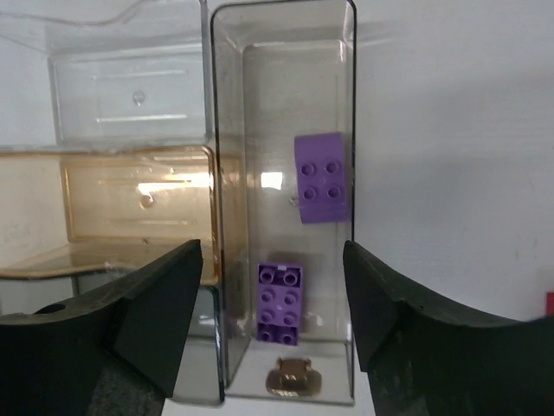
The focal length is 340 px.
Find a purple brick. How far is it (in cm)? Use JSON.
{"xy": [318, 152], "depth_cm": 22.4}
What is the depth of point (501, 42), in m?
0.217
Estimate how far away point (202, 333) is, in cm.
27.6
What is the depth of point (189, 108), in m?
0.253
